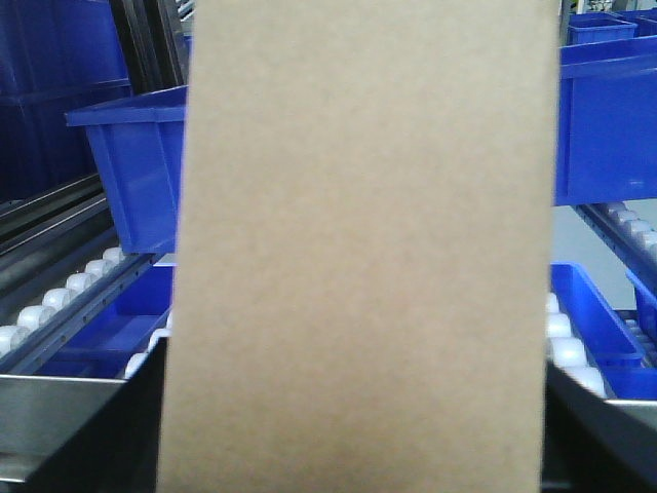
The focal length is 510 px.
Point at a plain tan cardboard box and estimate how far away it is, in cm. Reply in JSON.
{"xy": [356, 346], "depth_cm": 7.9}
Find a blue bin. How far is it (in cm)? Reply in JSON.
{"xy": [136, 133], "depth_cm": 56.7}
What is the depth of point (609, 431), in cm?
7.5
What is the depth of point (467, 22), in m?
0.077
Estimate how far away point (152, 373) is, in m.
0.097
